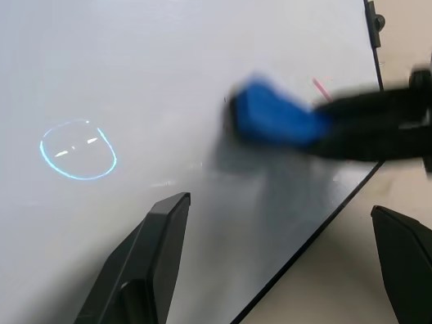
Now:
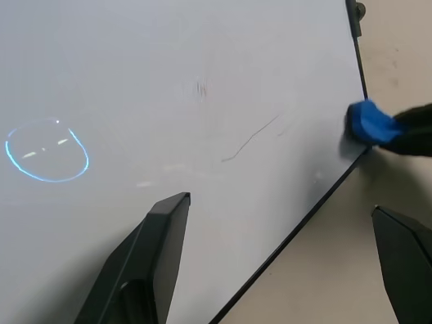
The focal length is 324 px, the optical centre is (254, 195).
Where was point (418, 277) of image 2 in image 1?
on the gripper
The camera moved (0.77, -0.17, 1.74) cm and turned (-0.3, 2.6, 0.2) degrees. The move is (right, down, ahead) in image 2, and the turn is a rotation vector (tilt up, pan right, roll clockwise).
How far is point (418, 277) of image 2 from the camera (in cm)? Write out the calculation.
Same point in image 1: it moves with the camera, so can't triangulate
Depth ≈ 9.0 cm
